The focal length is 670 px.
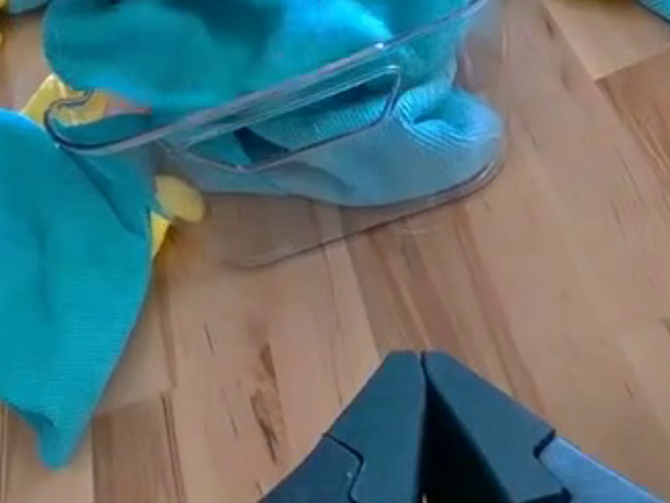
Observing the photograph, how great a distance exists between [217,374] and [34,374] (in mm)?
74

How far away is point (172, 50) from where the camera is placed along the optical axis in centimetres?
24.0

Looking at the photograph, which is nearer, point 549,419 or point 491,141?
point 549,419

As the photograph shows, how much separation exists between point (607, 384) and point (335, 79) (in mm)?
148

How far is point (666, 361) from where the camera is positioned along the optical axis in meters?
0.234

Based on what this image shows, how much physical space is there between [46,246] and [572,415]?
24.1cm

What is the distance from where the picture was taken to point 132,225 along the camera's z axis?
32.1 centimetres

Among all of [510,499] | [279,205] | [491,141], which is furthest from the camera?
[279,205]

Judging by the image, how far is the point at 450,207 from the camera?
29.6cm

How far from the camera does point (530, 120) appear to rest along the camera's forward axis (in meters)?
0.304

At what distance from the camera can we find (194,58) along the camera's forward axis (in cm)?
24.1

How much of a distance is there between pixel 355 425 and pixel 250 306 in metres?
0.230

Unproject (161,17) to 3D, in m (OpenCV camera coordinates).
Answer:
(-0.060, -0.081, 0.236)

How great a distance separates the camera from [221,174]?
0.314 m

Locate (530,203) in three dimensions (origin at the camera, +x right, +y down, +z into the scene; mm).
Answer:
(84, -21, 284)

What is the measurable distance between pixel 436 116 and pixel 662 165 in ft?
0.317

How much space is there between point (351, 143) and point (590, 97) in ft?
0.382

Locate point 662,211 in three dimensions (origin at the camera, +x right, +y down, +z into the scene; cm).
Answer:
(13.2, -1.6, 26.2)

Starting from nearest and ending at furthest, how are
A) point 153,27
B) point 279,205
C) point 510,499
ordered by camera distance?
point 510,499 → point 153,27 → point 279,205

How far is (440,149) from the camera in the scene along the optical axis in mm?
267

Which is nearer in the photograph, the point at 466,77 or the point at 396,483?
the point at 396,483

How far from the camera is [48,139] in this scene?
13.82 inches

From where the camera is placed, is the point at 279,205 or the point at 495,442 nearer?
the point at 495,442
